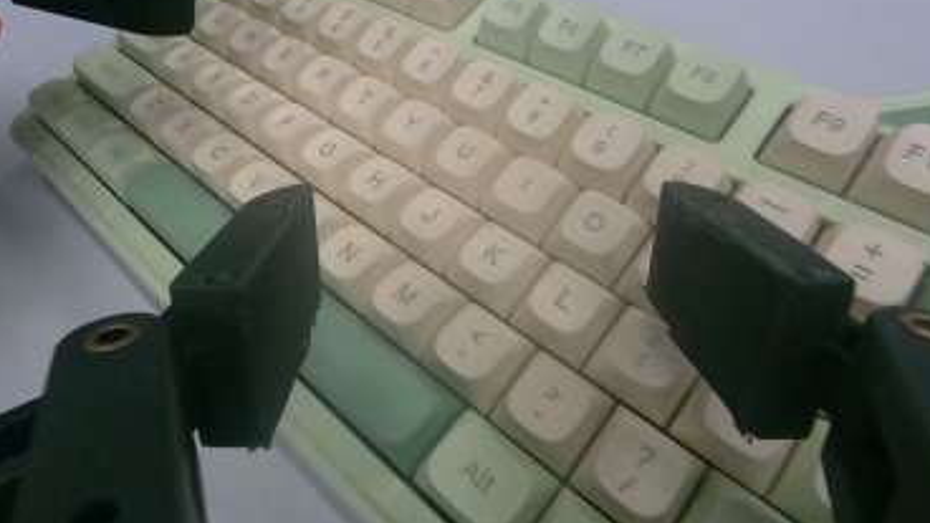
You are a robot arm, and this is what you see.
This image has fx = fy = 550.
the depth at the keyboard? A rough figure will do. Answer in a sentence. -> By my estimate, the keyboard is 14 cm from the camera.
